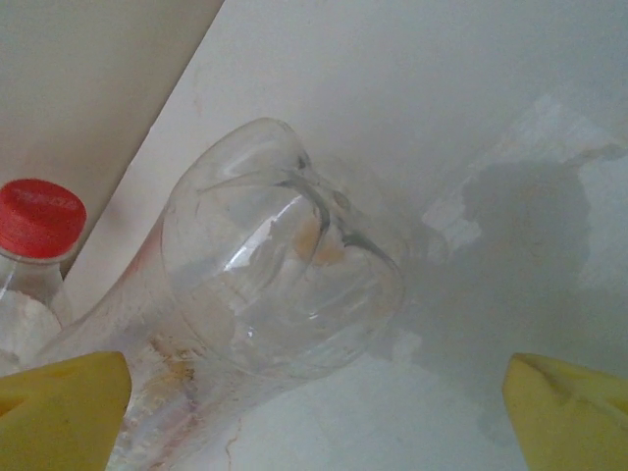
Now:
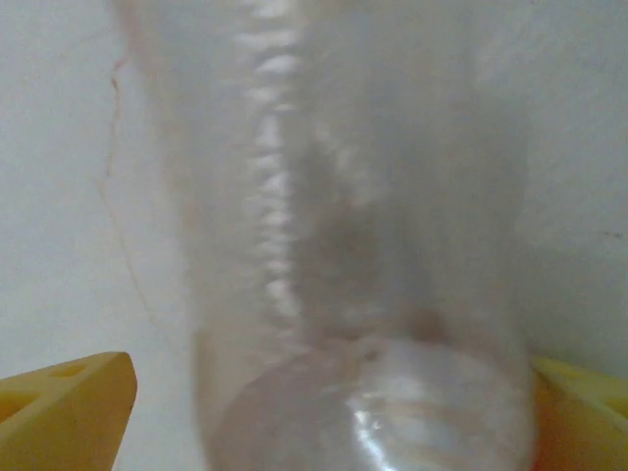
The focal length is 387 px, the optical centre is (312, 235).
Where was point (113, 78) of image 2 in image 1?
[228, 445]
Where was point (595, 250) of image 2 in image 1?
out of view
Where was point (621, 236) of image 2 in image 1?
out of view
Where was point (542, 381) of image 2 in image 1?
on the gripper
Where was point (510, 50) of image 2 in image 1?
out of view
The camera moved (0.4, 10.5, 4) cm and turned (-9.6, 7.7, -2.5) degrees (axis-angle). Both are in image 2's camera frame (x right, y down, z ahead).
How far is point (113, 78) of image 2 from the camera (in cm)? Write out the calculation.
Same point in image 1: (228, 445)
Lens distortion: small
Without the rotation = (228, 445) rotated by (9.6, -7.7, 2.5) degrees = (172, 369)
Disparity in y = 369 - 78 = 291 px
Pixels from centre = 369 - 235 = 134 px
Depth = (focal length * move down - pixels from centre * move ahead) / disparity = (387 * 10.5 - 134 * 4) / 291 = (4063.5 - 536) / 291 = 3527.5 / 291 = 12.1 cm
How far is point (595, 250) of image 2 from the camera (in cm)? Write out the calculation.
Same point in image 1: out of view, so can't triangulate
Depth: about 8.6 cm
